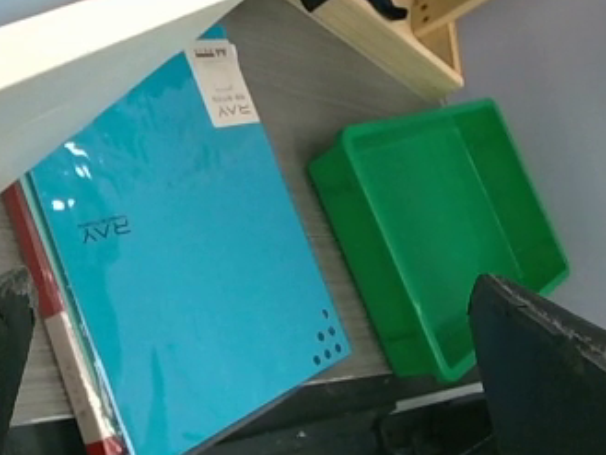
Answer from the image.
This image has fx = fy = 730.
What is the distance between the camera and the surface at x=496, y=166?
Its depth is about 94.8 centimetres.
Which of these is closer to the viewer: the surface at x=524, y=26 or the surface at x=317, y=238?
the surface at x=317, y=238
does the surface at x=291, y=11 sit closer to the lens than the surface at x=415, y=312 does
No
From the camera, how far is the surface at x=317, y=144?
Maybe 72.6 centimetres.
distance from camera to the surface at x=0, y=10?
About 18.5 centimetres from the camera.
